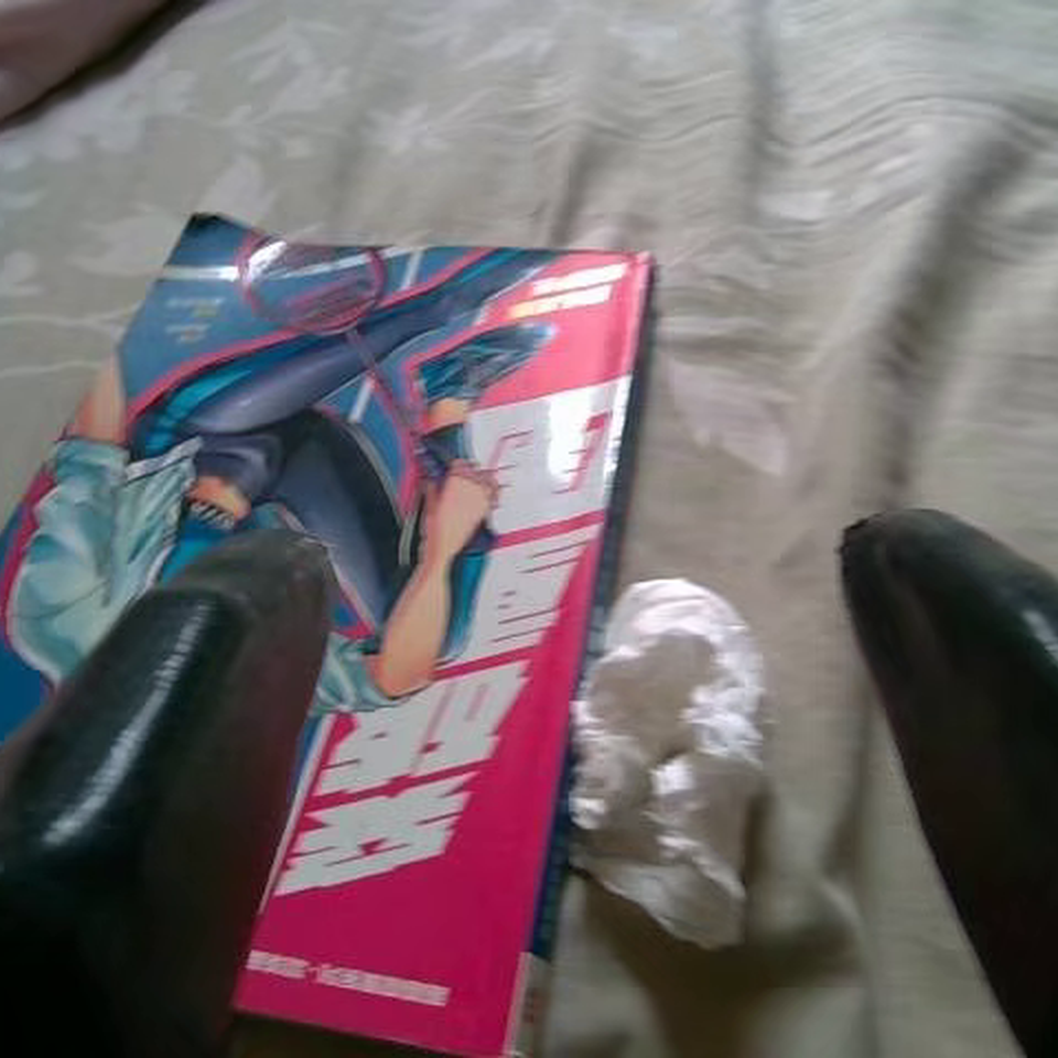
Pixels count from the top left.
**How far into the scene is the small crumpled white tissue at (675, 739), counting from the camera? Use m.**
around 0.155 m

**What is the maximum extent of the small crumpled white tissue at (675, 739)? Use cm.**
around 6.3 cm

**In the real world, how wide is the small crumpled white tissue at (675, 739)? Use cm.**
around 3.3 cm

